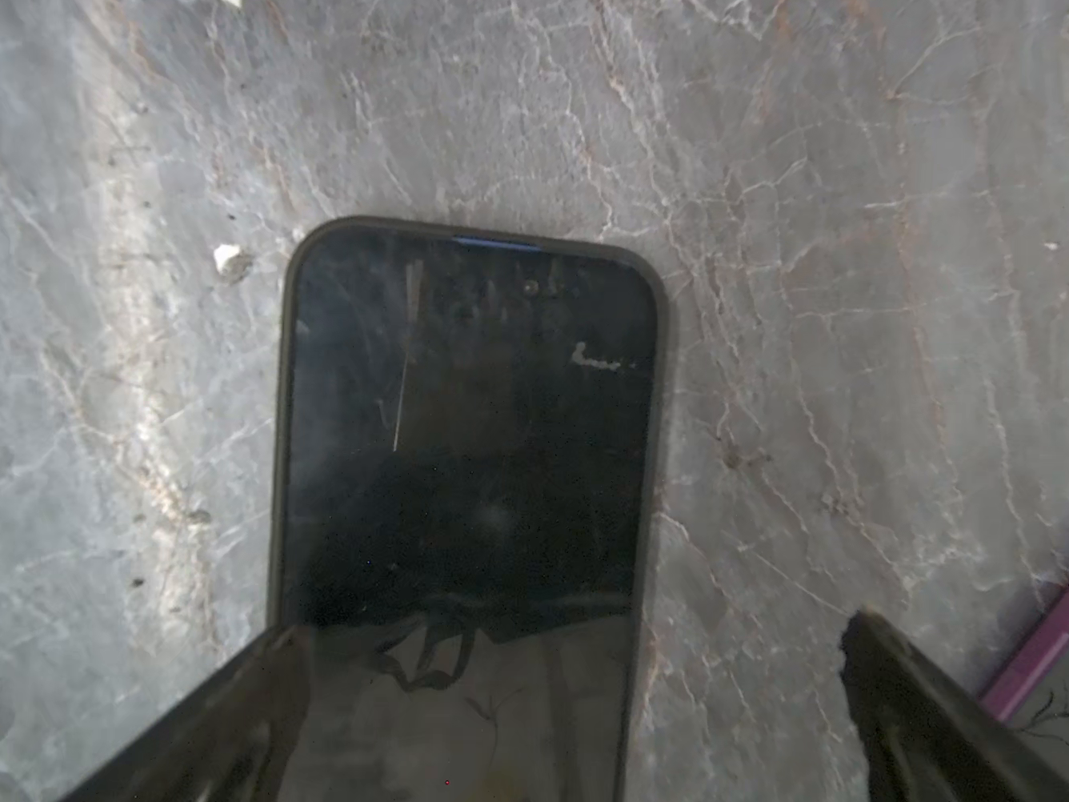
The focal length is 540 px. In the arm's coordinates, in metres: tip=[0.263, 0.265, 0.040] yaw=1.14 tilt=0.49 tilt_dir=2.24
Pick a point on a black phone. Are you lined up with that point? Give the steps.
Black phone: at (470, 350)
Going straight down, the gripper lands at: (544, 596)
Error right in the image ≈ -0.016 m
Error up in the image ≈ 0.049 m
Image right, in the arm's axes = (cos(yaw), sin(yaw)) = (cos(1.14), sin(1.14)) = (0.418, 0.909)
Image up, in the arm's axes = (-sin(yaw), cos(yaw)) = (-0.909, 0.418)
Move = error right · image right + error up · image up = -0.016 · (0.418, 0.909) + 0.049 · (-0.909, 0.418) = (-0.051, 0.006) m
Goal = tip + move = (0.263, 0.265) + (-0.051, 0.006) = (0.212, 0.271) m
Distance to move = √((-0.051)² + 0.006²) = 0.051 m
Lined up (within 0.02 m)? 0.051 ≥ 0.02, so no
